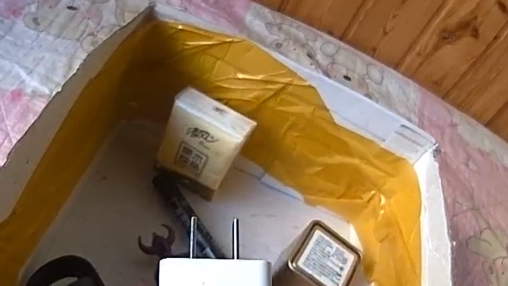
Prompt: Suppose you stand behind the camera facing the same way. Which shoulder, left or right, is the open cardboard box at pixel x=48, y=176 closer to?
Response: Left

Prompt: Which half of the photo, right or left, would you crop off to keep the part of the open cardboard box at pixel x=48, y=176?
Response: Right

